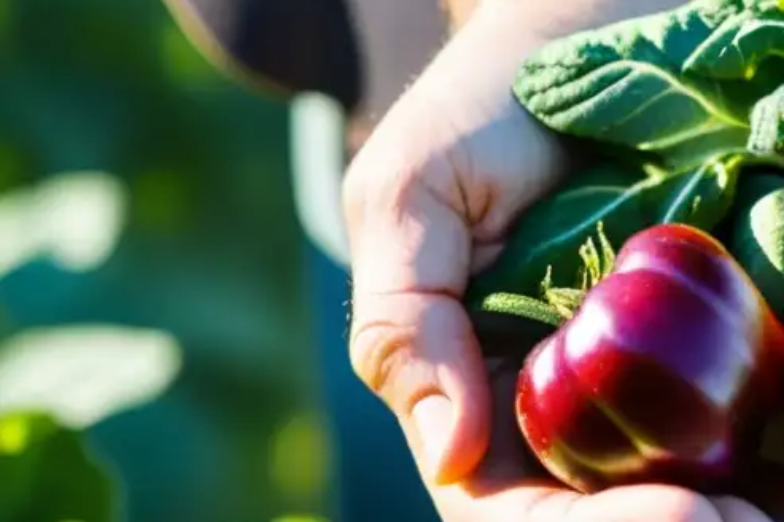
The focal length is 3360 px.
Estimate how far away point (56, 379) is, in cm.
112.9
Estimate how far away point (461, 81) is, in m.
0.883
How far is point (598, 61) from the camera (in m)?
0.882
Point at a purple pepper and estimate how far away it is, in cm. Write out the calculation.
Position in the image: (659, 371)
Endpoints: (551, 473), (749, 280)
Size in the image = √((749 - 551)² + (473 - 280)²) = 277 px
Physical size ≈ 6.9 cm
Distance from the camera = focal length × physical size / size in the image = 3360 × 6.9 / 277 = 83.7 cm
